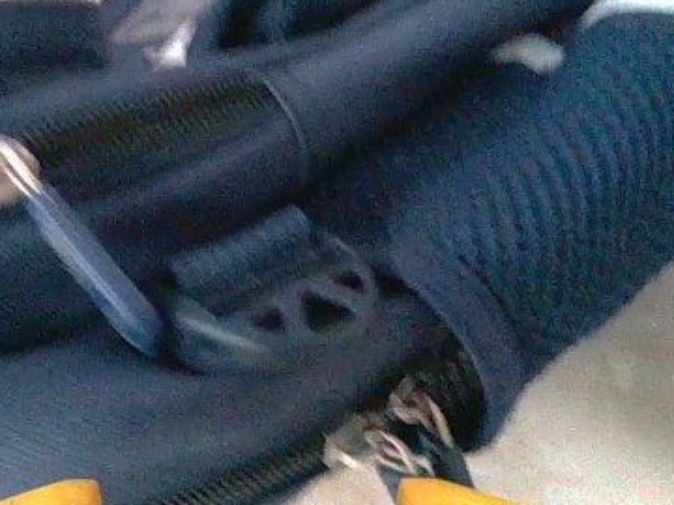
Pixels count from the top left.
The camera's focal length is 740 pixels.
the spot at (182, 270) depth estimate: 0.12 m
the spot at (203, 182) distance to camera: 0.13 m
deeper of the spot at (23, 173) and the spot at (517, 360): the spot at (517, 360)
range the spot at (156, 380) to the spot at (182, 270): 0.02 m
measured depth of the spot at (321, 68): 0.14 m
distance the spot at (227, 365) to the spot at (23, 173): 0.04 m
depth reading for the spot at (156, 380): 0.12 m
